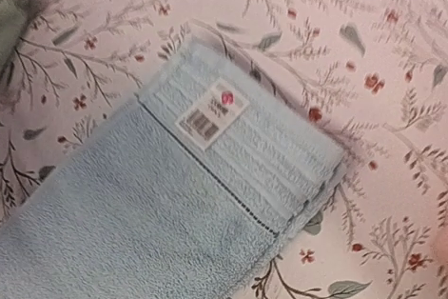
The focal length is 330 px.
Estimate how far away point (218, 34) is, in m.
0.256
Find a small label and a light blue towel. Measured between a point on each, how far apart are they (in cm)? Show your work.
Small label: at (222, 104), depth ≈ 22.6 cm
Light blue towel: at (146, 229), depth ≈ 22.0 cm
Difference in the image plane ≈ 10.3 cm
Depth difference = 22.6 - 22.0 = 0.6 cm
Total distance = sqrt(difference in the image plane^2 + depth difference^2) = sqrt(10.3^2 + 0.6^2) = 10.3 cm
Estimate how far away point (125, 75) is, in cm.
26.4
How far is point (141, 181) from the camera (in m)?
0.228
